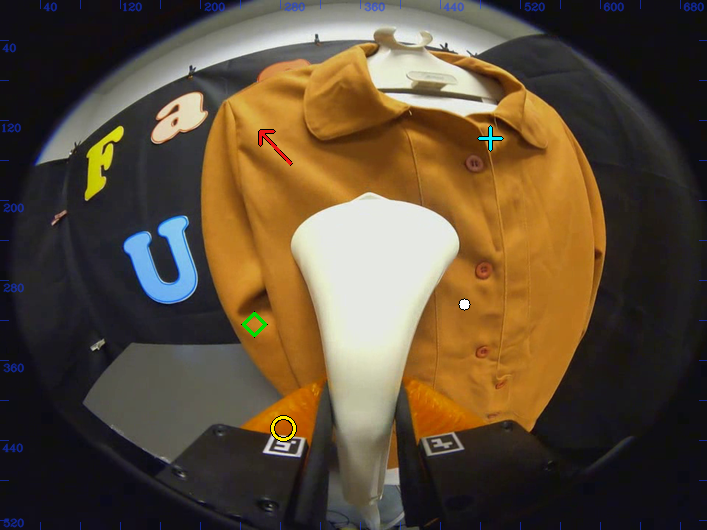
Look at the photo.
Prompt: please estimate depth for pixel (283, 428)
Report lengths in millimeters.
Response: About 75 mm

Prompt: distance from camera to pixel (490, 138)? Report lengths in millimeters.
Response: About 163 mm

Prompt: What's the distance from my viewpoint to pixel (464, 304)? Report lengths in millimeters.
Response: About 203 mm

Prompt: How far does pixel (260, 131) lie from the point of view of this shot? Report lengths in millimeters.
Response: About 166 mm

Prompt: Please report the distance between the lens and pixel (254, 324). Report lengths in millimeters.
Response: About 195 mm

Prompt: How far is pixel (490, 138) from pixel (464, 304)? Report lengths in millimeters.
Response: About 180 mm

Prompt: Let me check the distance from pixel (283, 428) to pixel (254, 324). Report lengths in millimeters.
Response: About 134 mm

